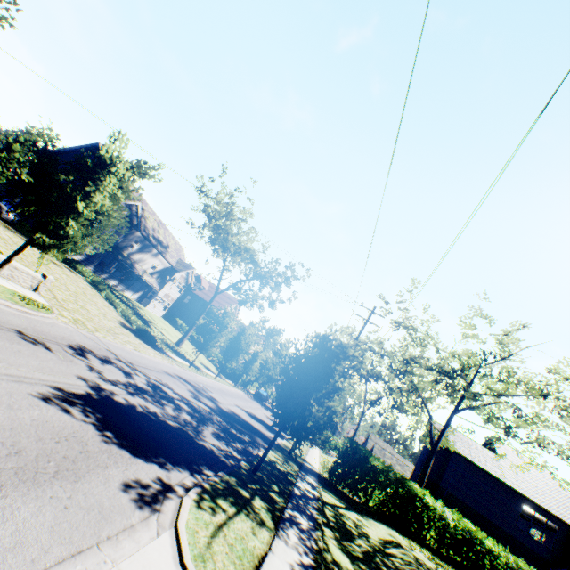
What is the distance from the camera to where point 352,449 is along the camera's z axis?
19875 millimetres

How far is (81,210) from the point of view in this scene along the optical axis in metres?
10.1

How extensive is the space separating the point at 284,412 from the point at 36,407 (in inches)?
301

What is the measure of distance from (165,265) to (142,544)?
39.9 m

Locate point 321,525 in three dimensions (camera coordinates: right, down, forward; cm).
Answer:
(132, 862, 1020)

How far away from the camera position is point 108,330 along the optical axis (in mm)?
16594

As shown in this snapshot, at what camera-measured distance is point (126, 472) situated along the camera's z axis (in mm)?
5562

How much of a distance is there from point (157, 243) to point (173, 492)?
1442 inches

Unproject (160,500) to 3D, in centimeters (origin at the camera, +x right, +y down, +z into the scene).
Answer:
(-239, 413, 548)

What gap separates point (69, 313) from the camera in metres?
14.2

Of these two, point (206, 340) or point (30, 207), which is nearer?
point (30, 207)

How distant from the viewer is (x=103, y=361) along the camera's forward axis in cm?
1100

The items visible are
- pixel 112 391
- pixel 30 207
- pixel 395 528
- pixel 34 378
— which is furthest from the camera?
pixel 395 528

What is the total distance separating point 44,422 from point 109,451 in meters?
1.33

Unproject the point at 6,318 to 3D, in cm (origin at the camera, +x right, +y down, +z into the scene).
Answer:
(-845, 101, 866)

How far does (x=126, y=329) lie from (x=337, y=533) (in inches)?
717

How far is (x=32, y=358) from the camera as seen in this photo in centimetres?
734

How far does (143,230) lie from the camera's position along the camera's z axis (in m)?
35.1

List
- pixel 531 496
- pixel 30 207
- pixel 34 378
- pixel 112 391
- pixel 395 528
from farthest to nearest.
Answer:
pixel 531 496, pixel 395 528, pixel 30 207, pixel 112 391, pixel 34 378

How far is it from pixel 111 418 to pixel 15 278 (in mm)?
9887

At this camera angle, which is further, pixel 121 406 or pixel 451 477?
pixel 451 477

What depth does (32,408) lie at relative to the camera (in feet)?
17.9

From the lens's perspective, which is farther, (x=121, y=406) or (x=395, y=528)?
(x=395, y=528)
